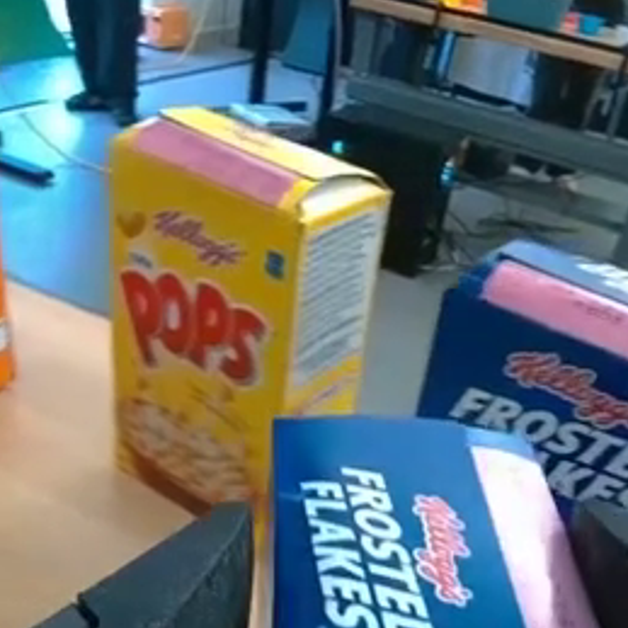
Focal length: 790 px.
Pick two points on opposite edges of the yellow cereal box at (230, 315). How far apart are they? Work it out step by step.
True span ≈ 7.9 cm
Endpoints: (113, 296), (362, 337)
Span in the image = √((362 - 113)² + (337 - 296)²) = 252 px
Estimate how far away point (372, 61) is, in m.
3.153
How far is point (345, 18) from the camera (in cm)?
329.7
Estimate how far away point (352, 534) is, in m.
0.101
